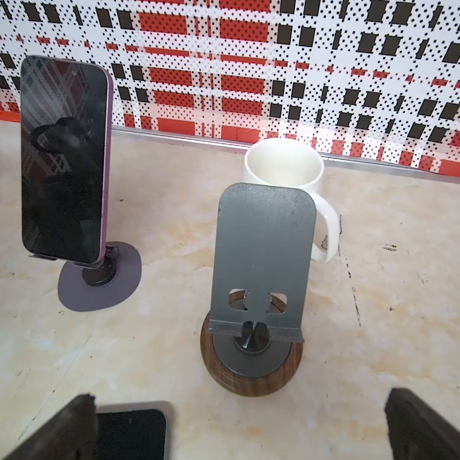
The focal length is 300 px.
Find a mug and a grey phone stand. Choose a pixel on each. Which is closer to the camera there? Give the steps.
Mug: at (282, 163), depth ≈ 33.9 cm
Grey phone stand: at (252, 362), depth ≈ 25.6 cm
Compare the depths: 25.6 < 33.9
Answer: grey phone stand
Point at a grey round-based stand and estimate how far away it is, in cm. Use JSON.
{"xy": [82, 297], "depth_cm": 29.9}
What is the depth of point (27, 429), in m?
0.229
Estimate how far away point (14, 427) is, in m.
0.230
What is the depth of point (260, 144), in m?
0.321
